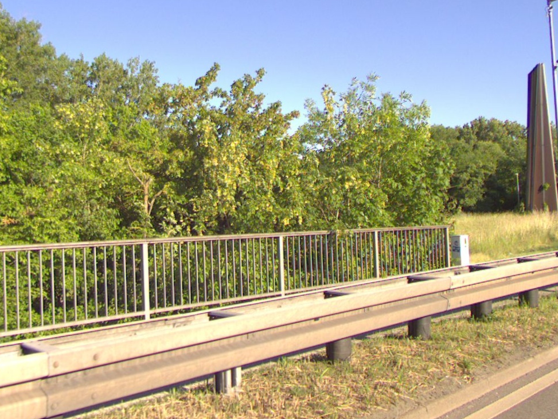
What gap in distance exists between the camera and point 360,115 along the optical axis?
10.8m

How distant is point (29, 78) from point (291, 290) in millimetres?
67879

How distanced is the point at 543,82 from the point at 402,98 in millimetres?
41007

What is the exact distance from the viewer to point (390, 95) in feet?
38.0

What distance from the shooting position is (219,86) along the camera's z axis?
609 inches

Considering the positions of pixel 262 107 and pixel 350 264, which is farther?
pixel 262 107

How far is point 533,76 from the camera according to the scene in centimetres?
5053

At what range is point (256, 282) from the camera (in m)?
8.67

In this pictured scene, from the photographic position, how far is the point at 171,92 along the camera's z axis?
14.3 metres

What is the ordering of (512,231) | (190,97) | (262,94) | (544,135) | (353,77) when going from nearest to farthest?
(353,77) < (262,94) < (190,97) < (512,231) < (544,135)

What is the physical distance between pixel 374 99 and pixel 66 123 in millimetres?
7283

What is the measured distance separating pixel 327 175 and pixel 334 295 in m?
2.39

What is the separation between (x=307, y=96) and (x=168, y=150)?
5.04 metres

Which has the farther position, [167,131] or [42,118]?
[42,118]

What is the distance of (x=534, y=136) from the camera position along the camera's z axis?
5007 cm

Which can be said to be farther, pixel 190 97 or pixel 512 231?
pixel 512 231

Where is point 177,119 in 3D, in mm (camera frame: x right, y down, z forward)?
(-2673, -2289, 14794)

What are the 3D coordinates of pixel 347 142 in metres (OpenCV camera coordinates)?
(1.16, -1.15, 10.48)

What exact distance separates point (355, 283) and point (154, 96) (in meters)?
7.28

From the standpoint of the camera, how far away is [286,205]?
30.4 feet

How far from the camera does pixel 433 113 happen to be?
439 inches

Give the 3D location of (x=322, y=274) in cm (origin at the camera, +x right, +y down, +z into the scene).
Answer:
(71, 107, 1014)

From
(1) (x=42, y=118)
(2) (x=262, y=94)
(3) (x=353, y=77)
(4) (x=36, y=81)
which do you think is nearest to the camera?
(3) (x=353, y=77)
